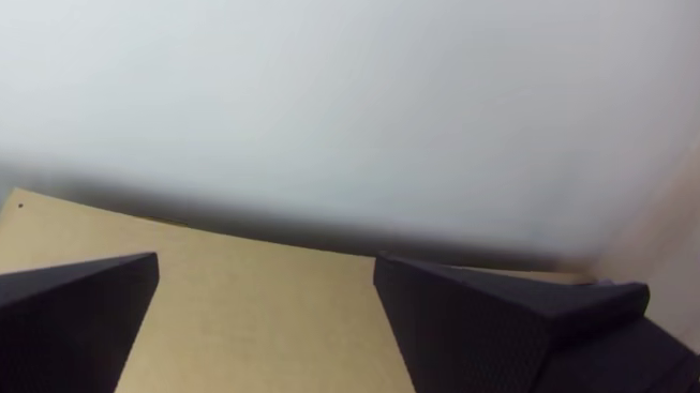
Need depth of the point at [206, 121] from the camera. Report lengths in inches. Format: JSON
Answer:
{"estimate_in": 17.5}
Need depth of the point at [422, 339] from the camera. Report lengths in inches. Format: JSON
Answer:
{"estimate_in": 3.5}
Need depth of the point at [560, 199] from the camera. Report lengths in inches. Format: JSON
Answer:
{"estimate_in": 28.1}
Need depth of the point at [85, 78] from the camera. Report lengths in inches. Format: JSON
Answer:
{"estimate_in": 14.3}
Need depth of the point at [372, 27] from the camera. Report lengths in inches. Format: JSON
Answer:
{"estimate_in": 15.7}
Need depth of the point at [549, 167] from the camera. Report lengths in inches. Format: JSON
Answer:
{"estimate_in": 24.9}
